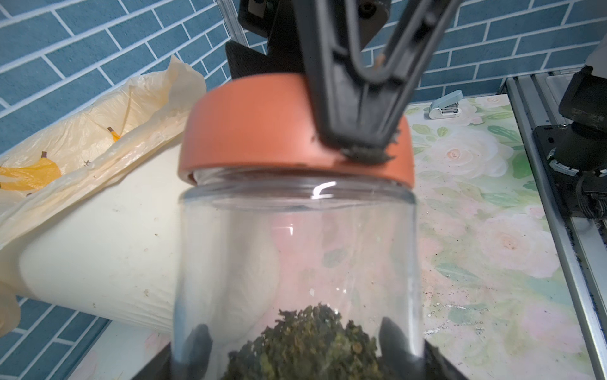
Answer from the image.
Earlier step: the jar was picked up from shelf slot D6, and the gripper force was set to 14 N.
1. Which is farther away in this picture, the spot at (444, 105) or the reddish-brown lid at (263, 132)?
the spot at (444, 105)
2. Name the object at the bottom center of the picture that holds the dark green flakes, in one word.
Jar
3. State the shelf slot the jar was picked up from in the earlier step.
The jar was picked up from shelf slot D6.
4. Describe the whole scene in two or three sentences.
A clear jar with an orange-red lid and dark green dried leaves inside is seen up close, with a black gripper finger against its lid. Behind it are a pale bin with a plastic liner and a surface with a floral pattern. The wall is covered in blue brick-shaped tiles with light grout lines.
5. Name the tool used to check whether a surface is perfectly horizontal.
A spirit level
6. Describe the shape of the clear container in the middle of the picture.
It is round and cylindrical.
7. In this photo, does the cream bin at (98, 246) lie less than 230 mm from the point the shot was taken from? (Y/N)
Y
